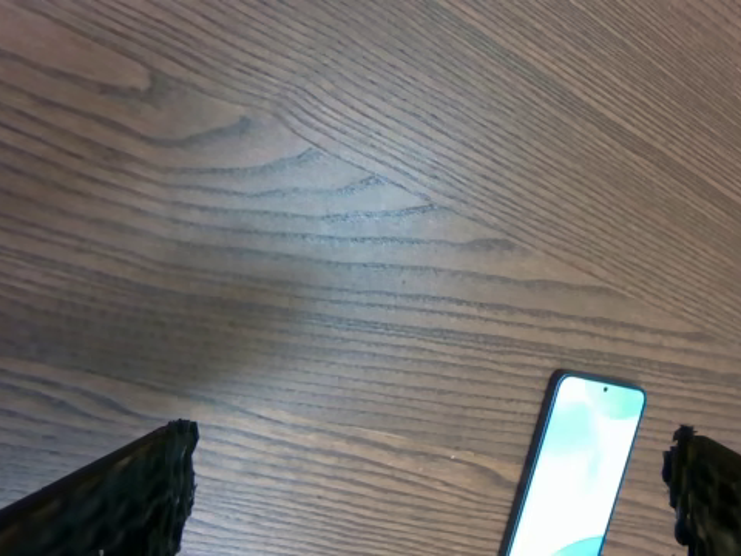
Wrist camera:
Q1. How far away from the fingertips is the phone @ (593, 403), in mm?
A1. 236 mm

